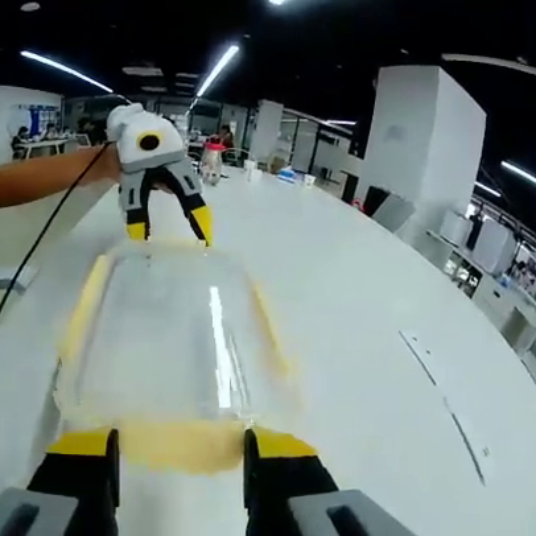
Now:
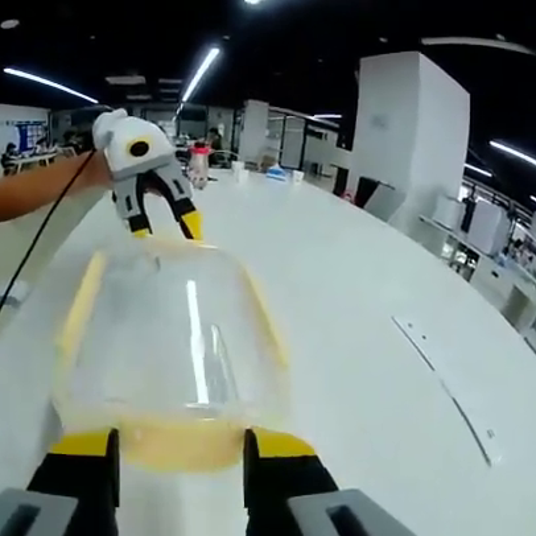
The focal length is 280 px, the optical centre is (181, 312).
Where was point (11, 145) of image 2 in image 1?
[23, 129]
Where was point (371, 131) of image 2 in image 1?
[385, 141]
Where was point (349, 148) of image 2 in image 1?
[361, 156]
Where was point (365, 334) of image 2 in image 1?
[369, 346]
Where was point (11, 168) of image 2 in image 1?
[20, 151]
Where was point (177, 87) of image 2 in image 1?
[193, 82]
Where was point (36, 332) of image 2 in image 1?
[41, 321]
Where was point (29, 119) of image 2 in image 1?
[42, 104]
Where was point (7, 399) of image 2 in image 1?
[8, 390]
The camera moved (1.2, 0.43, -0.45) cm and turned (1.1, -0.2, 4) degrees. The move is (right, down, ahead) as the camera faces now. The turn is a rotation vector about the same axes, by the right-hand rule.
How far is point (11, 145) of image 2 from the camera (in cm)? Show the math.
Same point in image 1: (23, 129)
Lens distortion: too large to triangulate
Estimated depth ~ 426.5 cm
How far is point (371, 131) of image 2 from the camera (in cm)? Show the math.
Same point in image 1: (385, 141)
Lens distortion: too large to triangulate
Estimated depth ~ 210.6 cm
